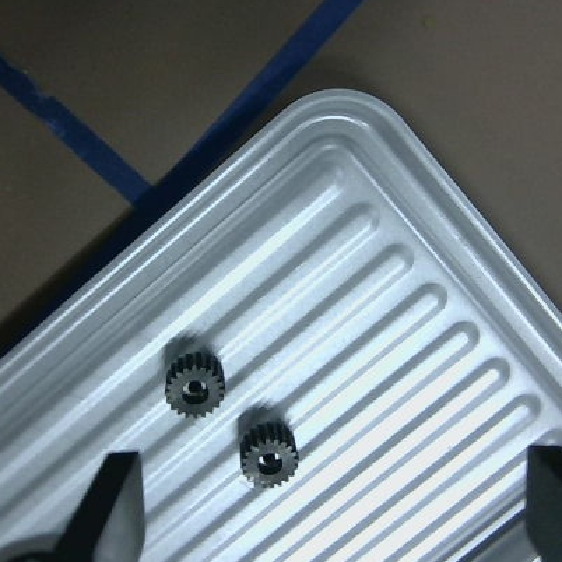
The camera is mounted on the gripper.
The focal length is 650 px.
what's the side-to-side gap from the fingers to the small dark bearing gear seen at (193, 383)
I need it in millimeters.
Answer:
45 millimeters left
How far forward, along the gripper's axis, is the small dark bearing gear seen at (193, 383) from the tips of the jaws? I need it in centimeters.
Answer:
7.6 centimeters
